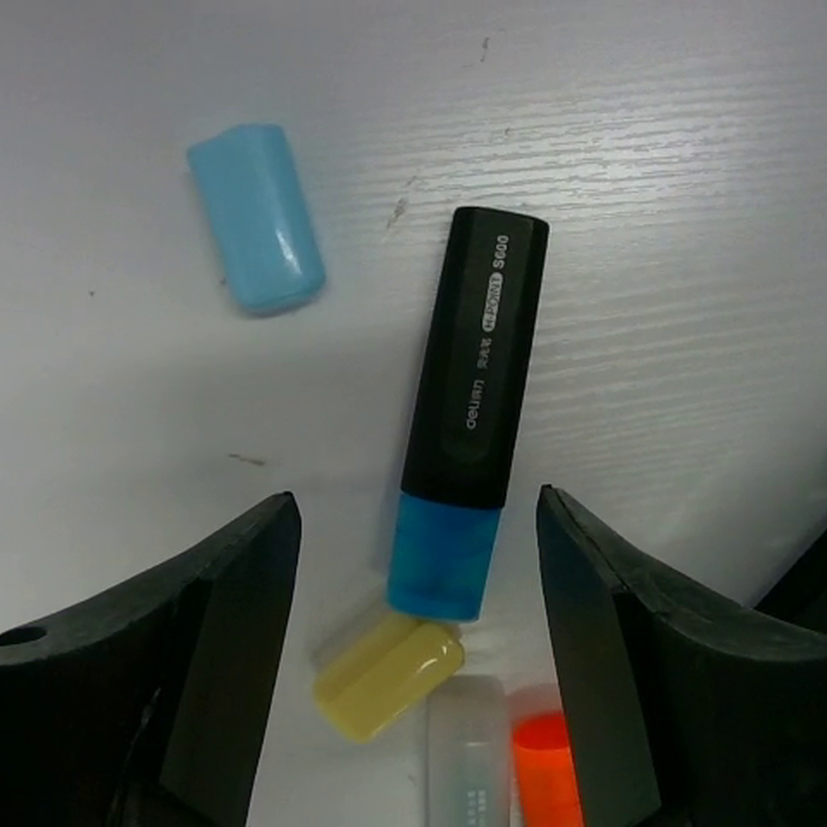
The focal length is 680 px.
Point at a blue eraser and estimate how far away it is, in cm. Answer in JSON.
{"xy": [243, 171], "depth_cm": 15.5}
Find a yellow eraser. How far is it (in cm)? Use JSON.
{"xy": [400, 662], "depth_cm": 17.9}
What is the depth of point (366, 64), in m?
0.17
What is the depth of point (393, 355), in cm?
18.1
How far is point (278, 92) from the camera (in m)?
0.17
